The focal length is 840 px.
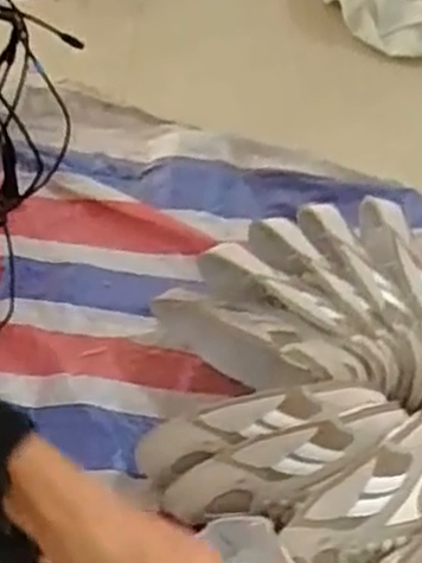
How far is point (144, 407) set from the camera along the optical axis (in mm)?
904

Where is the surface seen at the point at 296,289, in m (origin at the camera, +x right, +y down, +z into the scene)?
(0.085, 0.010, 0.878)

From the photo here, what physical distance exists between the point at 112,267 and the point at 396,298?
357mm

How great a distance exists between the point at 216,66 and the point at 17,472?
1.261m

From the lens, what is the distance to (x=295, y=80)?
151.1 cm

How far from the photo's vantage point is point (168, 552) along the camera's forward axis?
351 mm

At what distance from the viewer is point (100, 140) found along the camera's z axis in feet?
3.950

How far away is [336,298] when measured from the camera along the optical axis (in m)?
0.898

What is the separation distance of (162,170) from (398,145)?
20.26 inches

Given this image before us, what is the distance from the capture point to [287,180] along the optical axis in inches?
45.50

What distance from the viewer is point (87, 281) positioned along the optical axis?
1.020 meters

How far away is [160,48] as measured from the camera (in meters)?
1.506

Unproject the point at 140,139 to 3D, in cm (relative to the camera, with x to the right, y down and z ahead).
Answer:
(-10.2, -19.9, 120.4)

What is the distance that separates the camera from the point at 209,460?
0.800 metres

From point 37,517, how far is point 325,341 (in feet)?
1.792

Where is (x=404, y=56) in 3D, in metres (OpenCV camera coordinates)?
(0.305, -0.358, 1.443)
